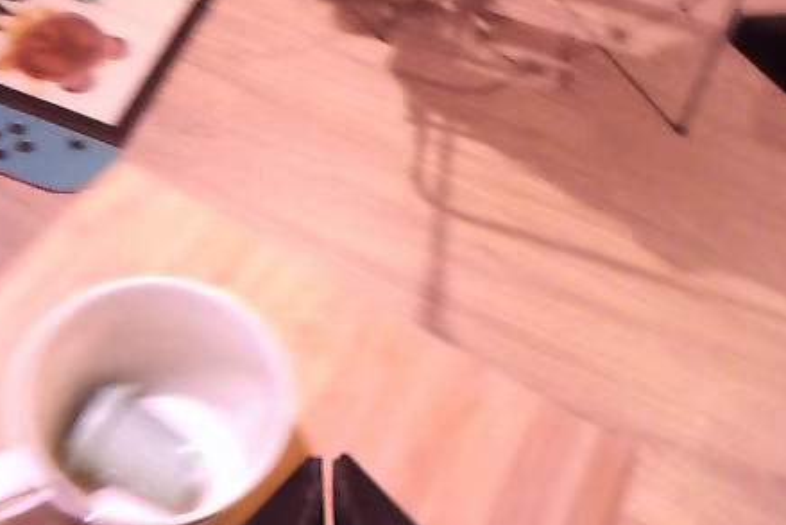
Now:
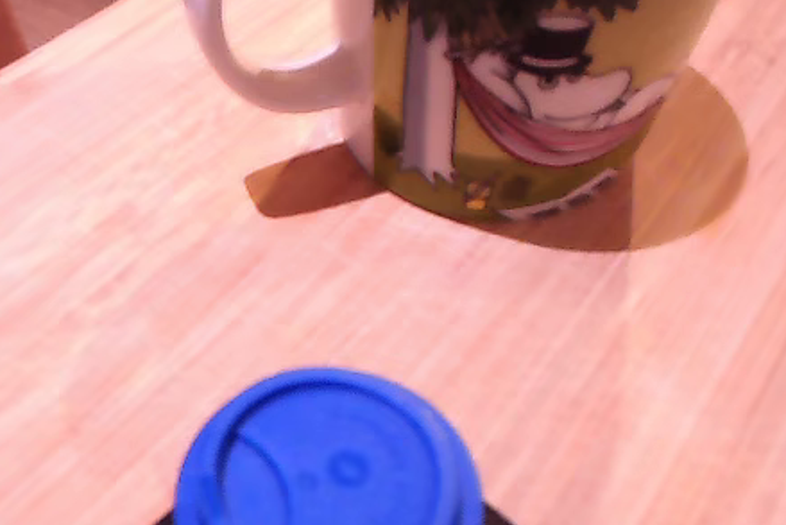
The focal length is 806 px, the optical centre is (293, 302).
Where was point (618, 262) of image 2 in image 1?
out of view
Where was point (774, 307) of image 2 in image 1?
out of view
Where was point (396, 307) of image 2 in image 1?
out of view
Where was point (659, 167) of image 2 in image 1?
hidden
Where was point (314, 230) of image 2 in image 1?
out of view
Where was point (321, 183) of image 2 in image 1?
out of view
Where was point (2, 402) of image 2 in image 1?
out of view
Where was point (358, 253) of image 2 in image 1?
out of view
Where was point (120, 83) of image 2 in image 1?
out of view
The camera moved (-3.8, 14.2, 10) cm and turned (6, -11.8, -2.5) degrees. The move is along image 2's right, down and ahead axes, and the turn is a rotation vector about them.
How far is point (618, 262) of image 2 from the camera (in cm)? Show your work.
Match in image 1: out of view, so can't triangulate
Depth ≈ 16.9 cm
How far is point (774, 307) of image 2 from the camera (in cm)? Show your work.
Match in image 1: out of view, so can't triangulate
Depth ≈ 16.2 cm
